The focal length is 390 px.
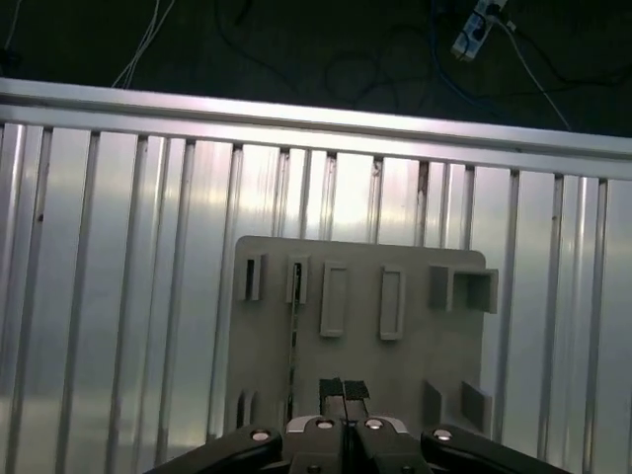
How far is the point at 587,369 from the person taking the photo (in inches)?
13.01

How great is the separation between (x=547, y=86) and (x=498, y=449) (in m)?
1.42

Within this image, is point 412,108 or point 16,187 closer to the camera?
point 16,187

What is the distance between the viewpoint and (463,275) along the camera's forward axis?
31.6 centimetres

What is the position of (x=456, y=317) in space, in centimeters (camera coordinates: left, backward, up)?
(-11.7, -32.1, -6.1)

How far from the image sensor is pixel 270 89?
46.77 inches

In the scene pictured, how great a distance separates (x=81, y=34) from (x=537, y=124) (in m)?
1.44

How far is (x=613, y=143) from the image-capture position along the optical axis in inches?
13.25

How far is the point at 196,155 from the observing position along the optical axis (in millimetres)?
328

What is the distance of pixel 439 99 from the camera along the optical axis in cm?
120.5

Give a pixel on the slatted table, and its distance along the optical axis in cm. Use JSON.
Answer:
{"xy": [118, 295], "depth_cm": 32.0}

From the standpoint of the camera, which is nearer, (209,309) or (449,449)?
(449,449)

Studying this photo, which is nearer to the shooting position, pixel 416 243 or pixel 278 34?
pixel 416 243

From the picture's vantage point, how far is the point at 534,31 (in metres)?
1.22

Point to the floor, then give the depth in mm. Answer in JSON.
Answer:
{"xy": [297, 49], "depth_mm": 1194}

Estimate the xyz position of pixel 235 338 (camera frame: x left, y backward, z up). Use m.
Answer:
(0.064, -0.315, -0.077)

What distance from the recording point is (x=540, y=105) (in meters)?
1.22

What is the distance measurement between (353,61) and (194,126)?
1.01 meters

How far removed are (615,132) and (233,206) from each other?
140.4 cm
